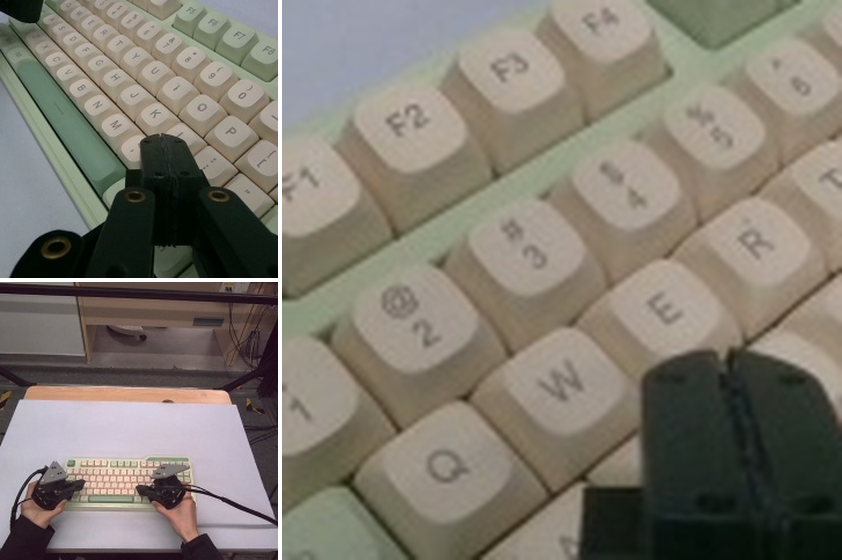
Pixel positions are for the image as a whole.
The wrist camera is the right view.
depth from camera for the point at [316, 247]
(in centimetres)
14.0 cm

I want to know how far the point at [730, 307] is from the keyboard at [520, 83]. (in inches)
1.9 in

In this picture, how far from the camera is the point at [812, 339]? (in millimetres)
137 mm

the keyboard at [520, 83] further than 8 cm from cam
Yes

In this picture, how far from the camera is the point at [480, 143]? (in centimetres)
15.7 cm

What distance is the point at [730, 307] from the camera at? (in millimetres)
142 mm

